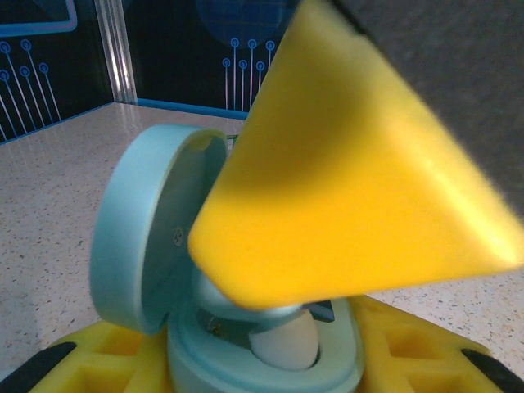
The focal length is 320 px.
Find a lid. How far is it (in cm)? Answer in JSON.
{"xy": [162, 179], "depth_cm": 4.6}
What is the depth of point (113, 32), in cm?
66.6
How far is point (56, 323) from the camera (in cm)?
22.7
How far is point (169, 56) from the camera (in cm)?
68.0
